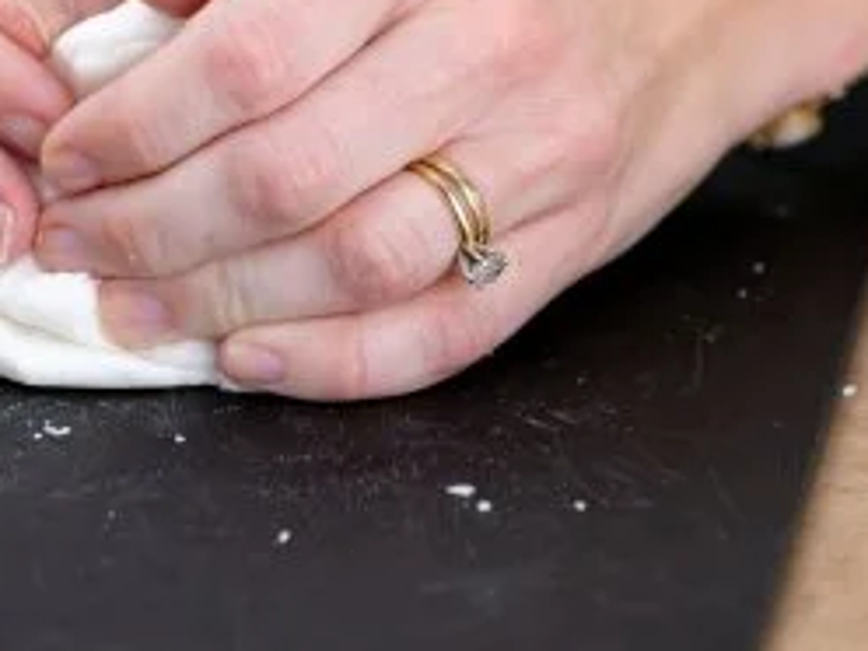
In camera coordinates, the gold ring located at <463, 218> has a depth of 770 mm.
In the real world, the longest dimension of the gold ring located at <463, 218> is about 22 mm.
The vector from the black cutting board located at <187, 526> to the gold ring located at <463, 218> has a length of 68 mm.
